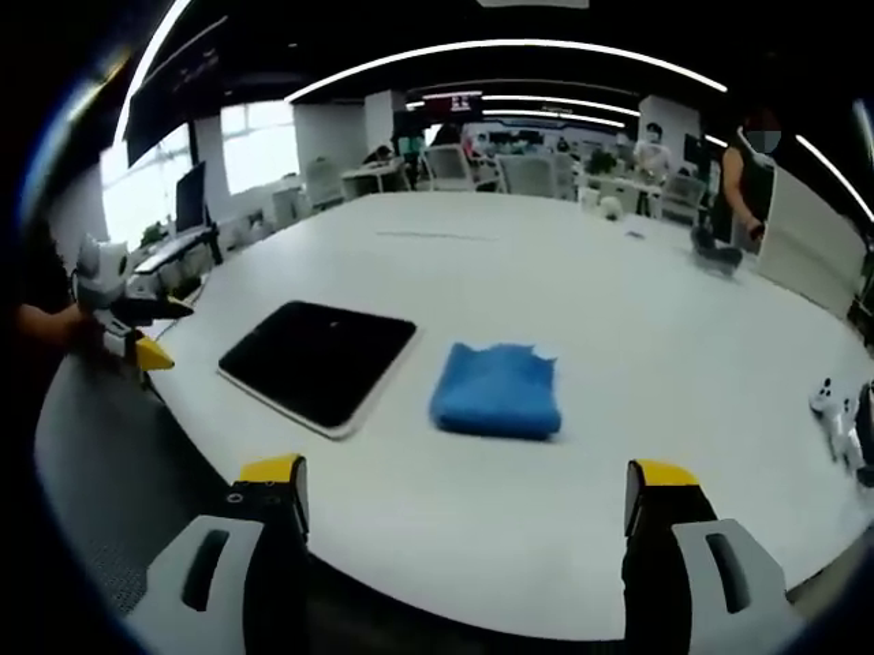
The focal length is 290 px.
I'd like to know the width of the blue cleaning cloth. No need to be exact. ~10 centimetres
Report the depth value at the blue cleaning cloth. No need to be exact. ~22 centimetres
